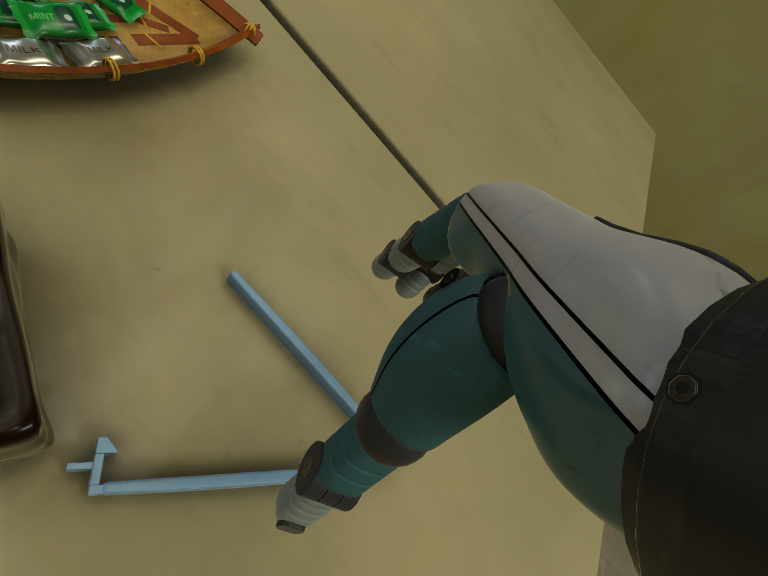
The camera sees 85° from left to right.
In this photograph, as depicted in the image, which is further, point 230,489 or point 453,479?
point 453,479

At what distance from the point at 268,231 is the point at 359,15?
38.8 cm

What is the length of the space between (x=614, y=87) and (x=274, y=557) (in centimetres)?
149.6

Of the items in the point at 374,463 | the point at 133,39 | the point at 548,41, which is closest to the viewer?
the point at 374,463

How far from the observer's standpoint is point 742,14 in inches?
75.10

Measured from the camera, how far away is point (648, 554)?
0.161 feet

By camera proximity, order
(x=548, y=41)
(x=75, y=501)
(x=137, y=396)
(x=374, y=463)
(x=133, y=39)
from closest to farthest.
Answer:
1. (x=374, y=463)
2. (x=75, y=501)
3. (x=137, y=396)
4. (x=133, y=39)
5. (x=548, y=41)

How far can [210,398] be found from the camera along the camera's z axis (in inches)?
9.72

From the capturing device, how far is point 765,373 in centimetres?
4.0

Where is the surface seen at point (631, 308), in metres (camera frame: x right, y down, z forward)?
(0.036, 0.003, 0.061)

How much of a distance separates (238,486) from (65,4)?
32.8 centimetres

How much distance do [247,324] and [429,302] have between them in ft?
0.684

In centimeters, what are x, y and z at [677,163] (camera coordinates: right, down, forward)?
(166.9, -70.8, 238.2)

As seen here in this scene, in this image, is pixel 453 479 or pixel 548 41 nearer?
pixel 453 479

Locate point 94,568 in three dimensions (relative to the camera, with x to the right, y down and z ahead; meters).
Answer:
(-0.131, 0.127, 0.189)

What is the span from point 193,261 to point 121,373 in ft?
0.270

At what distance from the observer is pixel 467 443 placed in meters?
0.346

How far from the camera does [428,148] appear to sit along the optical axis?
505mm

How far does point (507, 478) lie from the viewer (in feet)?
1.166

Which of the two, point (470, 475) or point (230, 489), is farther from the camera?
point (470, 475)

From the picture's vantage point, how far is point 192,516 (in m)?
0.218

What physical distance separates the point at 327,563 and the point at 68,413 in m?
0.163

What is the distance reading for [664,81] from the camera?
2.173 m
